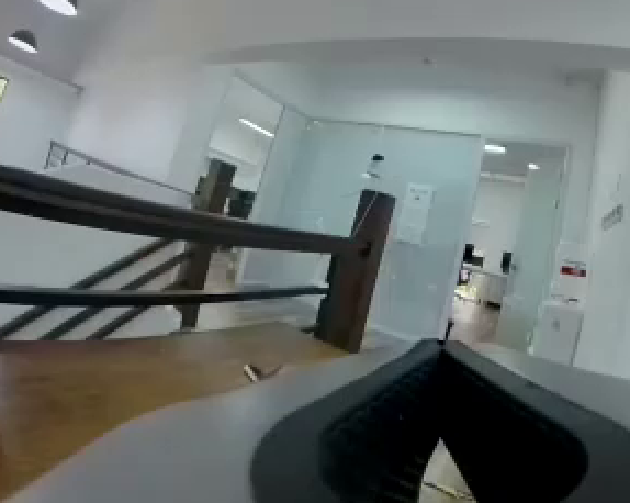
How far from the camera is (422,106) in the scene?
351.8 centimetres

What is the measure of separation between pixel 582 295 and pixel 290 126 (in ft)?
13.084

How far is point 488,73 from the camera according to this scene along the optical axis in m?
3.013

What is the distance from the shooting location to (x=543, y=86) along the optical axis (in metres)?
2.657

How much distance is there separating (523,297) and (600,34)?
309.0 cm

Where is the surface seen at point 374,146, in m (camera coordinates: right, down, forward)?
(0.691, -1.299, 3.953)

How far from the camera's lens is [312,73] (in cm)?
430.9

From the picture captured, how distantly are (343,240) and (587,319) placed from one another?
1.717 m

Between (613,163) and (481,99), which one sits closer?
(613,163)

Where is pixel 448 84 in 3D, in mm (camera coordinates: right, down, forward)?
(1479, -1947, 3307)

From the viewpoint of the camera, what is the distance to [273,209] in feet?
15.338

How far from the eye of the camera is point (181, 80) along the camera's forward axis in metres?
3.401

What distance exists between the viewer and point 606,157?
5.779ft

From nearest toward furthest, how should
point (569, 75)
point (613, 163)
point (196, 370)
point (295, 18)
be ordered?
1. point (196, 370)
2. point (613, 163)
3. point (295, 18)
4. point (569, 75)

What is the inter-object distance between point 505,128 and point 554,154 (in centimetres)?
69.2

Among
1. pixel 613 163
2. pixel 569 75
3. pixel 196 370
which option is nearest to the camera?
pixel 196 370

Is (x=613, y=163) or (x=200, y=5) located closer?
(x=613, y=163)

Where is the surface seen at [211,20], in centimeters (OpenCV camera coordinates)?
(-111.2, -204.7, 275.6)

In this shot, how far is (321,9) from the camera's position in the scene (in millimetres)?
1936

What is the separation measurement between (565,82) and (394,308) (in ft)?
10.673

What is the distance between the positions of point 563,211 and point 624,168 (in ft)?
5.164

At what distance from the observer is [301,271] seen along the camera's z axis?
4301 mm

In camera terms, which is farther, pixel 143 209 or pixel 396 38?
pixel 396 38
